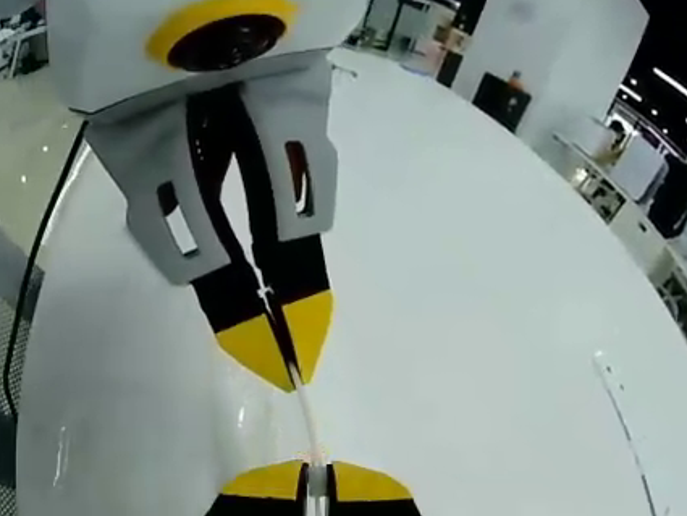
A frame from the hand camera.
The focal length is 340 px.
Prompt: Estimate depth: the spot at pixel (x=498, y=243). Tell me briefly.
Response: About 44.1 centimetres.

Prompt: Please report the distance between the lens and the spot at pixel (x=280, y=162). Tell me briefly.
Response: About 9.8 centimetres from the camera.

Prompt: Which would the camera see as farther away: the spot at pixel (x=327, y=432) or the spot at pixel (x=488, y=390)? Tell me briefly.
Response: The spot at pixel (x=488, y=390), I'd say.

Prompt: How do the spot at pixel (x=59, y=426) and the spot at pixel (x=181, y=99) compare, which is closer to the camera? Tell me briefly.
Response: Going with the spot at pixel (x=181, y=99).

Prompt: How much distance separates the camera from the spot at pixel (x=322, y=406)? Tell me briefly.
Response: Depth: 21.0 centimetres.

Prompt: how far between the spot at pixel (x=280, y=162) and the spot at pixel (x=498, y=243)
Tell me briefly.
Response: Roughly 41.5 centimetres in a straight line.

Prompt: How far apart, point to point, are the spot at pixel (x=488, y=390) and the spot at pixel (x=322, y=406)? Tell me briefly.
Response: Just about 14.8 centimetres.

